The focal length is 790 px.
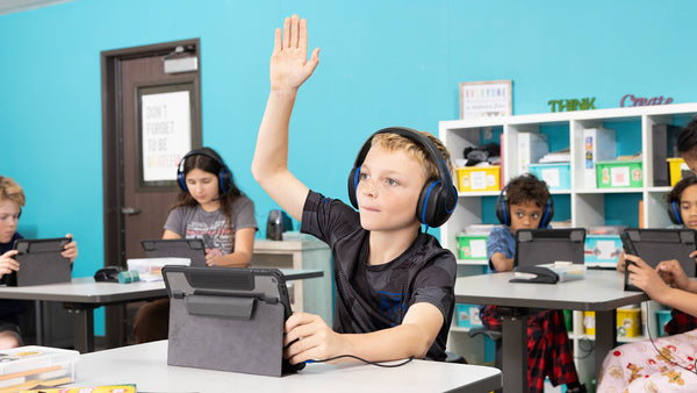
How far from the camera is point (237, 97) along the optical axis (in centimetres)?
559

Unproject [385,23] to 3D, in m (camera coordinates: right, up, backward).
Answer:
(0.23, 1.09, -5.02)

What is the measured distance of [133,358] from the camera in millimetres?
1506

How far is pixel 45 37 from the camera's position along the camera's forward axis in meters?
6.45

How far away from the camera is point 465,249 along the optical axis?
14.6ft

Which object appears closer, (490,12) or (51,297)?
(51,297)

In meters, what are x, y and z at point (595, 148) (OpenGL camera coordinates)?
(1.28, 0.25, -4.11)

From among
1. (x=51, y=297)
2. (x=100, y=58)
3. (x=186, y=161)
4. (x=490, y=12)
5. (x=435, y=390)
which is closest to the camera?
(x=435, y=390)

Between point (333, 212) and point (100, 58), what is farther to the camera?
point (100, 58)

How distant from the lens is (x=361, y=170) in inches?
67.5

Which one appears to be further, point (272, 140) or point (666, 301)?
point (666, 301)

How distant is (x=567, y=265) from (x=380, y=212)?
60.5 inches

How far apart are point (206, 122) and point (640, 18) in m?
3.03

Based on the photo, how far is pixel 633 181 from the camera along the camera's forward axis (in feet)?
13.1

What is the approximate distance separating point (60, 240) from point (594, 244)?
8.52 feet

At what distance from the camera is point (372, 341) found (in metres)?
1.37

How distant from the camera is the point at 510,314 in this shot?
2539 millimetres

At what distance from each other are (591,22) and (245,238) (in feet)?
7.33

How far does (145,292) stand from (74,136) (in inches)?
150

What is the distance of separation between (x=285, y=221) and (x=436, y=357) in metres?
3.63

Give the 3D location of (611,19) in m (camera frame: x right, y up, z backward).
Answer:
(1.43, 0.97, -4.31)

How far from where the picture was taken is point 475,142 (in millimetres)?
4645

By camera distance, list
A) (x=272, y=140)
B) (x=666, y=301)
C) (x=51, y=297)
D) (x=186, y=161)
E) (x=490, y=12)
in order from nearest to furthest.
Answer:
(x=272, y=140)
(x=666, y=301)
(x=51, y=297)
(x=186, y=161)
(x=490, y=12)
